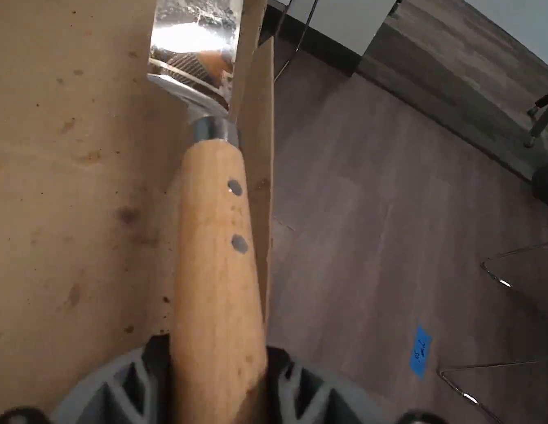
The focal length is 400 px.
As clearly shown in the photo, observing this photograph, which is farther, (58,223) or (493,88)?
(493,88)

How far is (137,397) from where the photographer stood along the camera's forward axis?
0.091m

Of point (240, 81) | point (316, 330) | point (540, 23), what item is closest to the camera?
point (240, 81)

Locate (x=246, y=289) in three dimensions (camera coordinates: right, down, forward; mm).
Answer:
(-8, 24, 122)

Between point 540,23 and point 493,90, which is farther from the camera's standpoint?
point 493,90

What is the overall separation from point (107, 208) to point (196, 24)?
103 mm

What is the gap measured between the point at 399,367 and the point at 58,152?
3.681 feet

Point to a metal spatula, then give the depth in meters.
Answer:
(196,5), 0.200 meters

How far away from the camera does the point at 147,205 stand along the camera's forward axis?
0.198 meters

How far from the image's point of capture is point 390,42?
2.249 m

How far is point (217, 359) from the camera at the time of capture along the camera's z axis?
102 millimetres

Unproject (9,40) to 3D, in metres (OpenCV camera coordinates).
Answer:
(-0.170, -0.115, 0.231)

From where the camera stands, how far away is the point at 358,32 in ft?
5.832

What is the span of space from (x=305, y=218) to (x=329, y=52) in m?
0.961

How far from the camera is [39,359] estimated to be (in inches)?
5.43

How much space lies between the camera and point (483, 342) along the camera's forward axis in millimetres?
1280

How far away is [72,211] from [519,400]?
1.506 metres

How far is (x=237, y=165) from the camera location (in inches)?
6.24
